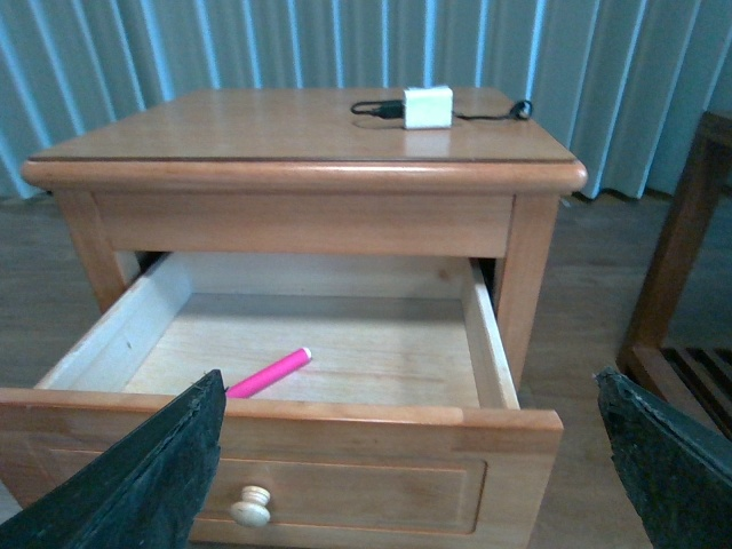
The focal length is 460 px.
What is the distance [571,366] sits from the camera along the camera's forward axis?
0.870 metres

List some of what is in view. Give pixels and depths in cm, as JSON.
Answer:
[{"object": "drawer", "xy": [344, 482], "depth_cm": 28.0}, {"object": "pink marker", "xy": [269, 373], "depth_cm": 42.2}]

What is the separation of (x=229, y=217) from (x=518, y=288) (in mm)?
271

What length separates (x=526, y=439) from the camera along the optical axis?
24.7 centimetres

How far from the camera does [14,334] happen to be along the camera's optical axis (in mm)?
992

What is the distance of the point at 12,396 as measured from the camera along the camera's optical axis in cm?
27.3

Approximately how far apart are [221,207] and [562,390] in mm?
685

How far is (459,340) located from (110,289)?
0.358 meters

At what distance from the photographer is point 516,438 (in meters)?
0.247

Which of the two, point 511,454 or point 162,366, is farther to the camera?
point 162,366

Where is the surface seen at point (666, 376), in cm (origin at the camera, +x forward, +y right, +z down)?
(76.7, 50.9, 16.5)

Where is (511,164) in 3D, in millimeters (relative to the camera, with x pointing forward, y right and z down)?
(362, 116, -93)

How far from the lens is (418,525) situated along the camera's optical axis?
0.299 meters

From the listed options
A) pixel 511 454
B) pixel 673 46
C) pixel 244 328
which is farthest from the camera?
pixel 673 46

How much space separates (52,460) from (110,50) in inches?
59.44

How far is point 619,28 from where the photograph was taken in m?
1.354

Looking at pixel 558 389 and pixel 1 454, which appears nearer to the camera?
pixel 1 454

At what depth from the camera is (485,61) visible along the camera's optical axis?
1.432 metres
